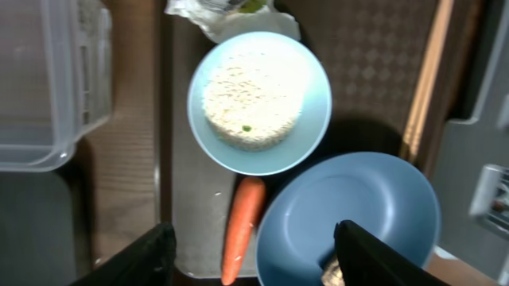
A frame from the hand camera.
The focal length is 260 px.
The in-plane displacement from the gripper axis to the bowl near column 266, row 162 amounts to 0.9 centimeters to the right and 4.9 centimeters down.
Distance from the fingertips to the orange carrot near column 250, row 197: 15.7 centimeters.
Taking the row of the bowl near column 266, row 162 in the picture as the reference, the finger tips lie below it.
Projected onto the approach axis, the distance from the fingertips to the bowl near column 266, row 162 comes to 13.7 centimeters.
